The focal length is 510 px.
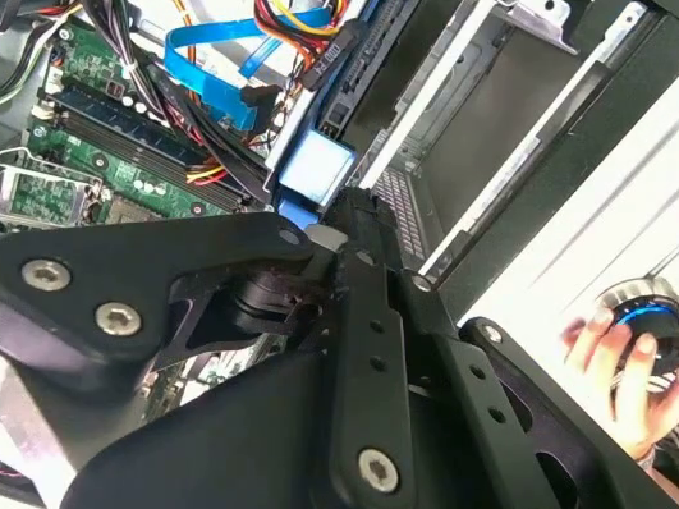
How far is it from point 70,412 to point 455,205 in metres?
0.234

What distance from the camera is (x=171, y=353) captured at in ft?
0.314

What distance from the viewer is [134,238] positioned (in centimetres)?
8.6

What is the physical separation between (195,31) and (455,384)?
181 millimetres

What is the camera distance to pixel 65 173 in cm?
35.5

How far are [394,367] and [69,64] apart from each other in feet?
1.087

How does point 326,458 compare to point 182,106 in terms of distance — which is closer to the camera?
point 326,458

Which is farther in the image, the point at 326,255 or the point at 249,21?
the point at 249,21

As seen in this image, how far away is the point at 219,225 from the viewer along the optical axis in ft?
0.335

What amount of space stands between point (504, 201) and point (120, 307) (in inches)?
6.30

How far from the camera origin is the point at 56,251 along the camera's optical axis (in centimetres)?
7.4

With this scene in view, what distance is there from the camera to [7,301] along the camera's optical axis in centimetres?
6.2

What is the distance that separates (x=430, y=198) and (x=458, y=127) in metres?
0.053

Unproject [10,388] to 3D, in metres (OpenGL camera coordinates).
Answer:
(-0.043, -0.017, -0.064)

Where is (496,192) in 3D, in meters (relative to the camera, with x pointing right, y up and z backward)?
(0.061, 0.024, -0.199)

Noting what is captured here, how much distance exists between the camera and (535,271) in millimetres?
422

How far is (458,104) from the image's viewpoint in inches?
13.48

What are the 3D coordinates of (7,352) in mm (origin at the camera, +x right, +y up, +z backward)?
(-43, -13, -64)

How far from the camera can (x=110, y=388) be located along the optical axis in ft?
0.219

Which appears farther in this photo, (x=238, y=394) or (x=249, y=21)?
(x=249, y=21)

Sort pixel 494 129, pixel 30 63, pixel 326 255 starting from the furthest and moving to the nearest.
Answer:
pixel 30 63 > pixel 494 129 > pixel 326 255

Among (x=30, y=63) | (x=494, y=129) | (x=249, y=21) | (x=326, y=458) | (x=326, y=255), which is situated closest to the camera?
(x=326, y=458)
